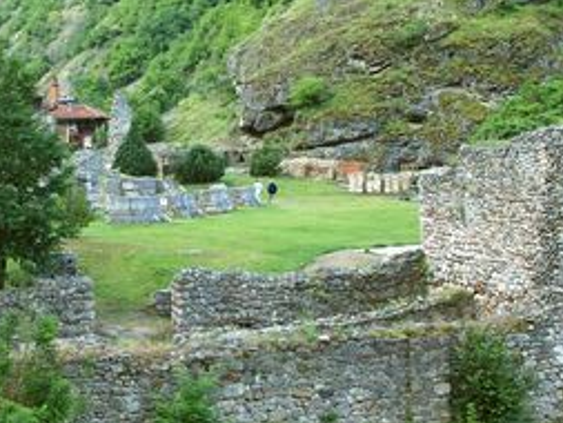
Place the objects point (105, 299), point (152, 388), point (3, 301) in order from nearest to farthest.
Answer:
point (152, 388), point (3, 301), point (105, 299)

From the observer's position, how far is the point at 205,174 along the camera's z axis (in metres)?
54.2

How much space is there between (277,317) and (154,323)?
2.64m

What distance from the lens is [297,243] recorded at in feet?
104

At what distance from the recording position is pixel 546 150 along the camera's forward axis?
20432 millimetres

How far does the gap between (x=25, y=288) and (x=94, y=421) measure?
5.11 m

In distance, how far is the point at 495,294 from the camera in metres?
21.9

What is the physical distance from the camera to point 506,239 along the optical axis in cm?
2145

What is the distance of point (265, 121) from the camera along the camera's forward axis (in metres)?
76.8

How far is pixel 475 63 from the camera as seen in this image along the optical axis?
73.1 metres

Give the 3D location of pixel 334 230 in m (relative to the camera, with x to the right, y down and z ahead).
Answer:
(1.56, 0.54, 34.87)

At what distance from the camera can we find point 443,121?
69913 mm

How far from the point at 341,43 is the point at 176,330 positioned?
57565mm

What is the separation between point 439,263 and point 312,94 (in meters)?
50.2

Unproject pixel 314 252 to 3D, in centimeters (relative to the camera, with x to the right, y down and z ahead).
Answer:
(83, 103, 3005)

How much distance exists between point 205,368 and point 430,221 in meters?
7.79

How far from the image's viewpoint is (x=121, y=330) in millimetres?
22676

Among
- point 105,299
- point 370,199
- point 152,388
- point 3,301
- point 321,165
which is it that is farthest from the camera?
point 321,165

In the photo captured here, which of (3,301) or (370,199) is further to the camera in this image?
(370,199)

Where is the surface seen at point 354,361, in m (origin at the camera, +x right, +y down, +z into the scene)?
(1.13, 2.33, 18.70)

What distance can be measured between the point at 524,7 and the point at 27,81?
5822 centimetres

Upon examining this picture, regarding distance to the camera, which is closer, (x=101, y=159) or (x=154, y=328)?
(x=154, y=328)

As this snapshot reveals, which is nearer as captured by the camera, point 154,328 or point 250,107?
point 154,328
